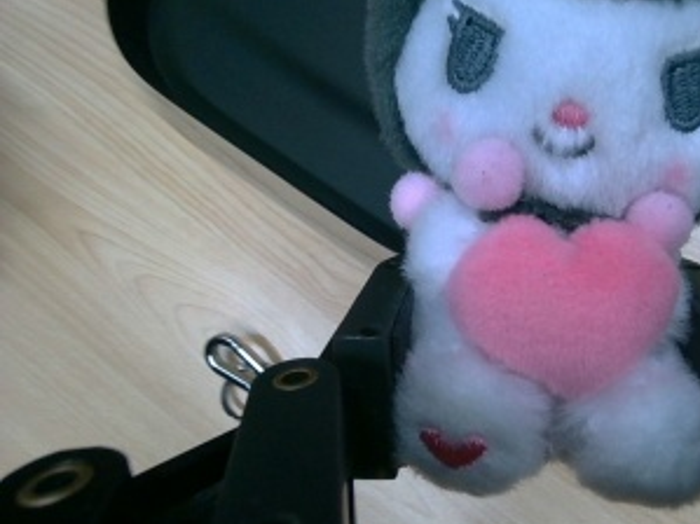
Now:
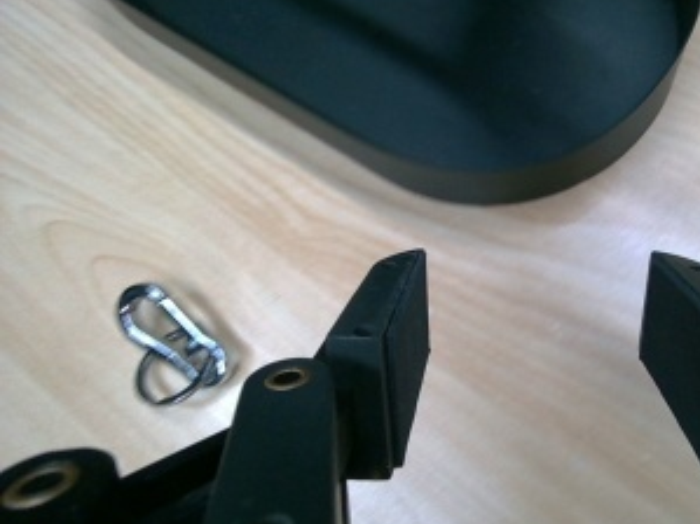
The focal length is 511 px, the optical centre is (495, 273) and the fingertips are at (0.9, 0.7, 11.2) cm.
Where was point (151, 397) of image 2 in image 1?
[233, 412]
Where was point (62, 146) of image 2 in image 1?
[140, 212]
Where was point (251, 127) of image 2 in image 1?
[287, 203]
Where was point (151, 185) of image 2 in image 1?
[213, 249]
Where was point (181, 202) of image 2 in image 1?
[238, 263]
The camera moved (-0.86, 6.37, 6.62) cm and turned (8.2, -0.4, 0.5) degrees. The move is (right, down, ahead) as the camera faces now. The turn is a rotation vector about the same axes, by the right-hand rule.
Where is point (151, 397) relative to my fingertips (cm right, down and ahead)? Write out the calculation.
In image 1: (233, 412)
Lens distortion: small
Without the rotation = (233, 412) rotated by (-8.2, 0.4, -0.5) degrees = (226, 496)
Disparity in y = 496 − 397 = 99 px
Pixels from centre = 496 − 273 = 223 px
Depth = (focal length × move down − pixels from centre × move ahead) / disparity = (511 × 6.37 − 223 × 6.62) / 99 = (3255.07 − 1476.26) / 99 = 1778.81 / 99 = 18.0 cm
Right of the camera = (x − centre x) × depth / focal length = (151 − 495) × 18.0 / 511 = -12.1 cm
Down from the camera = (y − centre y) × depth / focal length = (397 − 273) × 18.0 / 511 = 4.4 cm
From the fingertips = (right, down, depth) − fingertips = (-12.1, 4.4, 18.0) − (0.9, 0.7, 11.2) = (-13.0, 3.7, 6.8) cm
Between the fingers? no
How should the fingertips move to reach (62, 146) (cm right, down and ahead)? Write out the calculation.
In image 1: (140, 212)
Lens distortion: small
Without the rotation = (140, 212) rotated by (-8.2, 0.4, -0.5) degrees = (147, 289)
Disparity in y = 289 − 146 = 143 px
Pixels from centre = 289 − 273 = 16 px
Depth = (focal length × move down − pixels from centre × move ahead) / disparity = (511 × 6.37 − 16 × 6.62) / 143 = (3255.07 − 105.92) / 143 = 3149.15 / 143 = 22.0 cm
Right of the camera ≈ -18.9 cm
Down from the camera ≈ -5.5 cm
From the fingertips = (right, down, depth) − fingertips = (-18.9, -5.5, 22.0) − (0.9, 0.7, 11.2) = (-19.8, -6.2, 10.8) cm
Between the fingers? no
